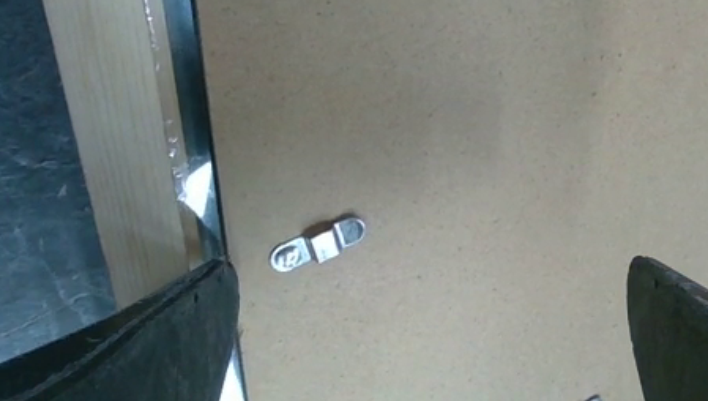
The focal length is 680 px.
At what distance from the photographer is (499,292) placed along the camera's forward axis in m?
0.207

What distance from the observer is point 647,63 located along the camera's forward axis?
0.187m

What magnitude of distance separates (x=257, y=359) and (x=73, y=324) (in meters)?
0.044

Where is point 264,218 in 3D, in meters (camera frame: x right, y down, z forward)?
(-0.020, 0.004, 0.160)

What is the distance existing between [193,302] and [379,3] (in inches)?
2.80

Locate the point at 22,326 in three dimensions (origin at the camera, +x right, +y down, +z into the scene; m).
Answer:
(-0.071, 0.027, 0.157)

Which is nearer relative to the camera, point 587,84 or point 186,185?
point 186,185

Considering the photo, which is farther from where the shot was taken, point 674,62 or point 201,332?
point 674,62

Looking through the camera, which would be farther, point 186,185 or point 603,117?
point 603,117

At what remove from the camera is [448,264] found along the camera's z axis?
0.628ft

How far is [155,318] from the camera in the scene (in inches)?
4.46

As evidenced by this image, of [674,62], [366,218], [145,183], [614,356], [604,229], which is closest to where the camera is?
[145,183]

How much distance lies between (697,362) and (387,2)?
9.3cm

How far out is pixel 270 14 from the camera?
5.41 inches

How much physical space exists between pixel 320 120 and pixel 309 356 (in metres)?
0.068

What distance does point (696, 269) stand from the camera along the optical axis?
0.250m

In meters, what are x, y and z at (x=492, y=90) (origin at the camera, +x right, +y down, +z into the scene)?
(0.035, -0.028, 0.168)

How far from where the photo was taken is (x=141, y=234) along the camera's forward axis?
14.6cm

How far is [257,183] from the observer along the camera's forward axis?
15.5cm

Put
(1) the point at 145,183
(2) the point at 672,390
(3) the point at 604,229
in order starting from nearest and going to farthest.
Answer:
(2) the point at 672,390, (1) the point at 145,183, (3) the point at 604,229

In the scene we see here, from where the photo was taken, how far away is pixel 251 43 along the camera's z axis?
13.9cm

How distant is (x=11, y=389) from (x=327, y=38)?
88 mm

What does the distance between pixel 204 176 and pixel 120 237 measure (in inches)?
0.81
